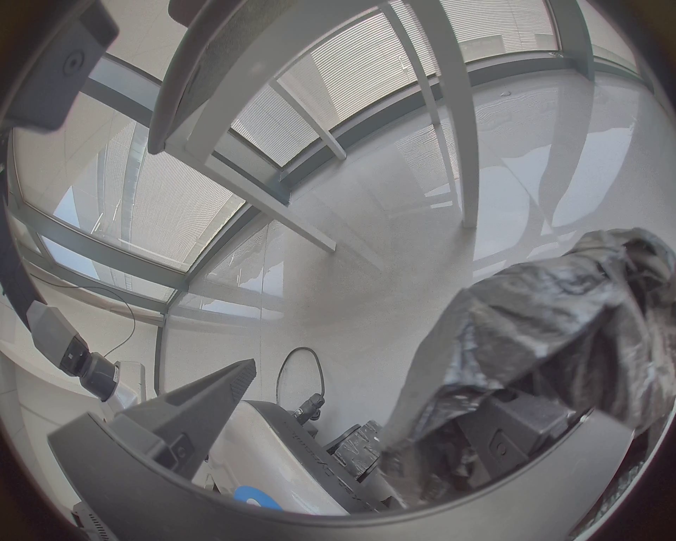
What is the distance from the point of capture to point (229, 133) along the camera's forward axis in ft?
1.706

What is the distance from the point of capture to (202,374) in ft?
2.556

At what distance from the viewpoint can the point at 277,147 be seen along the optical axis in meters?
0.625

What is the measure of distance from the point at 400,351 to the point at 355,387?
0.405 ft

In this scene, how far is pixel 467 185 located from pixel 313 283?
404 mm

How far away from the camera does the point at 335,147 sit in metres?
0.547

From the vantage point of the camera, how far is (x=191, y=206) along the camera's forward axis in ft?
2.477

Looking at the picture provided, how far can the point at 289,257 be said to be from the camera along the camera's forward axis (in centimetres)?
58.7

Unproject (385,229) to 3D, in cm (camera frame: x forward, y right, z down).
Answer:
(40.6, 11.0, -9.6)

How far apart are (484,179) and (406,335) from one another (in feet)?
1.190

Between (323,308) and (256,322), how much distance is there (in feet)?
1.005

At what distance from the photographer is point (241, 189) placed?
27.6 centimetres

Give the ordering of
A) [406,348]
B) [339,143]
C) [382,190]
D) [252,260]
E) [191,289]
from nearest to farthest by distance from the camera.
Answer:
[406,348], [382,190], [339,143], [252,260], [191,289]

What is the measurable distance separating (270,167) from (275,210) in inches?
18.79

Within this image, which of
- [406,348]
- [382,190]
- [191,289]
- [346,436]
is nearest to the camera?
[346,436]

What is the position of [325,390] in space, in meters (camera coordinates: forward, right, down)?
(0.367, -0.026, 0.269)

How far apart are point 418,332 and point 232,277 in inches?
32.64

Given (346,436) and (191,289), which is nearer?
(346,436)

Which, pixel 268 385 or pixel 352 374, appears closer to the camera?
pixel 352 374

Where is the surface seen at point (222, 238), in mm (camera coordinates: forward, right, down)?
(941, -667, -191)

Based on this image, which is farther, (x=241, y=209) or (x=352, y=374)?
(x=241, y=209)

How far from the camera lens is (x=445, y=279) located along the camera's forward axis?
29.7 cm

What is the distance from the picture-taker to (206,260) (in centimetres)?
109.6
